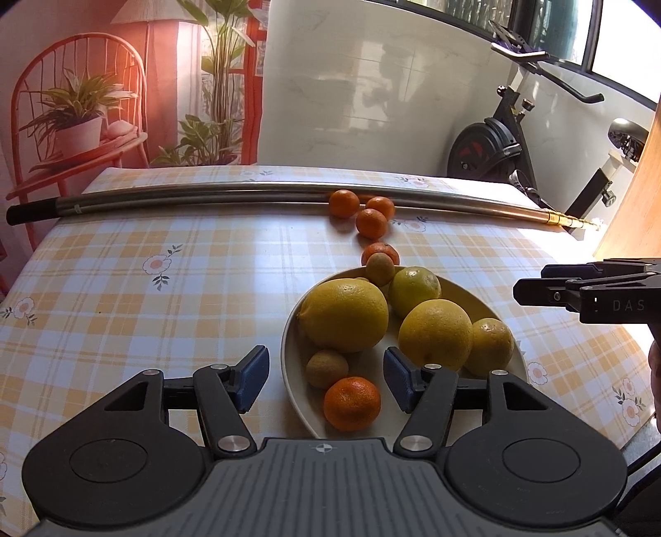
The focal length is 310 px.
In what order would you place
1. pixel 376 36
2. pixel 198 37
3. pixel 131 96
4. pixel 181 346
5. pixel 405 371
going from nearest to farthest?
pixel 405 371
pixel 181 346
pixel 131 96
pixel 198 37
pixel 376 36

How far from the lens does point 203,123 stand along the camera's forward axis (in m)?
0.899

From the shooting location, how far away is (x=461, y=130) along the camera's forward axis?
1.443 meters

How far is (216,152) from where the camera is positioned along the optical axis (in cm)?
101.3

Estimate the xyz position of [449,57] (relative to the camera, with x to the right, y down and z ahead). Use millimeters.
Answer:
(622, -1112, 1160)

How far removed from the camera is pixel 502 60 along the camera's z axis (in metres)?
1.140

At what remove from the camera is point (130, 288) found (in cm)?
25.5

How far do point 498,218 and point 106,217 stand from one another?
61.0 centimetres

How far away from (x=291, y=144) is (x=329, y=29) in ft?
1.980

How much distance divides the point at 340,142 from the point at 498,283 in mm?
1306

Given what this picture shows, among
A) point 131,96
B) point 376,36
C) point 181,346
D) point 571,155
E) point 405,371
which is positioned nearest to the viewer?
point 405,371

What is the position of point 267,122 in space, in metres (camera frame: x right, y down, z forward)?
(-0.268, -0.728, 1.282)

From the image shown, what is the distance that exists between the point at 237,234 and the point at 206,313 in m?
0.121

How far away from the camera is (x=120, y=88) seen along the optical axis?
22.87 inches

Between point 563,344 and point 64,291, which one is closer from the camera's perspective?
point 64,291

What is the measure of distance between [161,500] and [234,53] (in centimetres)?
116.7

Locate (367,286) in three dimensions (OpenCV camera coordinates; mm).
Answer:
(30, 5, 218)

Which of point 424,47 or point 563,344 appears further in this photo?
point 424,47

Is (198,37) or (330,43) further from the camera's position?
(330,43)

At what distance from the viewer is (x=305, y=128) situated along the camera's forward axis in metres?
1.351

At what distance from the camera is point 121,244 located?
298 millimetres

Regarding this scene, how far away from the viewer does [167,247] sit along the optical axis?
1.008 feet

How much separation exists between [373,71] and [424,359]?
144.9cm
